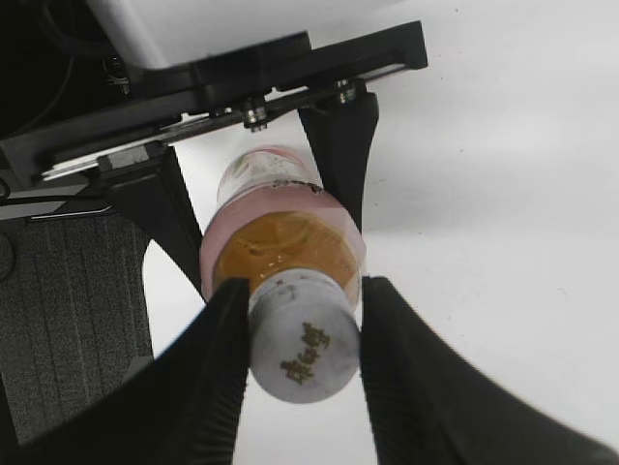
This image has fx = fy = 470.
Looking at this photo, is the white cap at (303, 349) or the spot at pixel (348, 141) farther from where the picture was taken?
The spot at pixel (348, 141).
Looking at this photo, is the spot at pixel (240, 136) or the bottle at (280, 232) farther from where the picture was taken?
The spot at pixel (240, 136).
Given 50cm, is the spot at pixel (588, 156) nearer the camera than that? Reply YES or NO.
YES.
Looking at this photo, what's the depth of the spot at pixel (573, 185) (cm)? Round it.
36cm.
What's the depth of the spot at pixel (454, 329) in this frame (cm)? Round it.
38cm.
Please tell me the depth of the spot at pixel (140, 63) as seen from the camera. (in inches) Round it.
4in.
